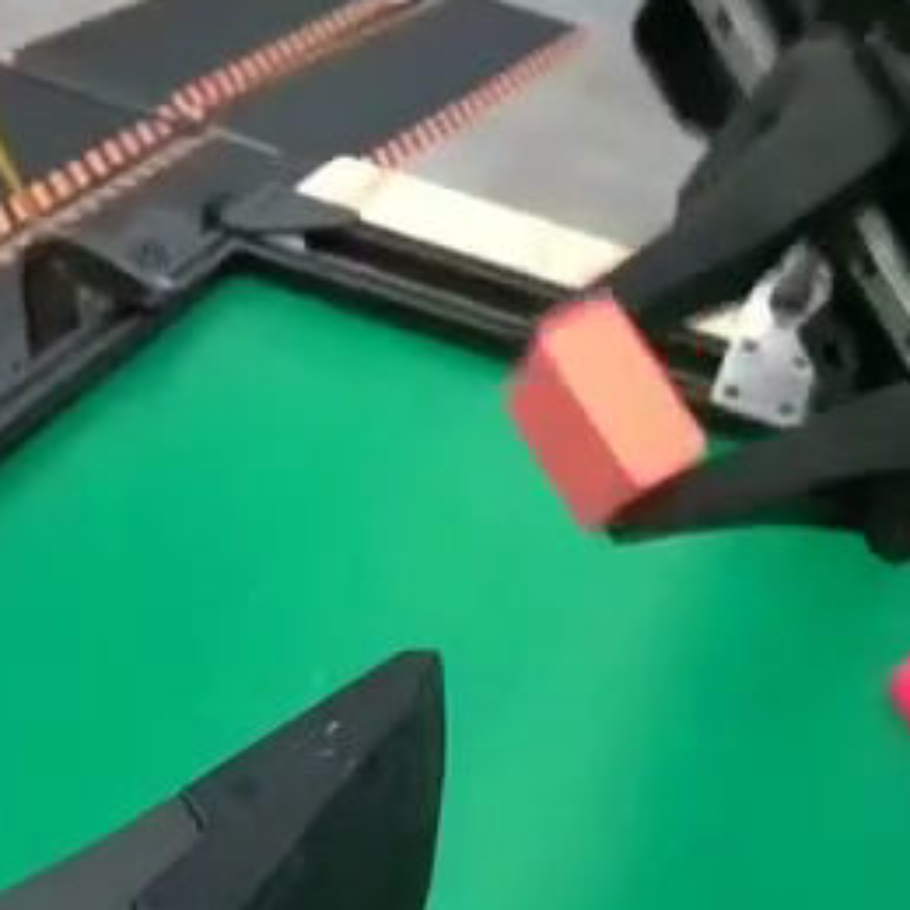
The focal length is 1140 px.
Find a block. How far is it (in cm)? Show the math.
Location: (610, 428)
Endpoints: (544, 325), (646, 488)
Apparent size = √((646 − 544)² + (488 − 325)²) = 192 px
True size ≈ 3.2 cm
Depth = focal length × true size ÷ apparent size = 1140 × 3.2 ÷ 192 = 19.0 cm
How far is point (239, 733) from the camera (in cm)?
41.7
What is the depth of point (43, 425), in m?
0.520
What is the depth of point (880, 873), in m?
0.423
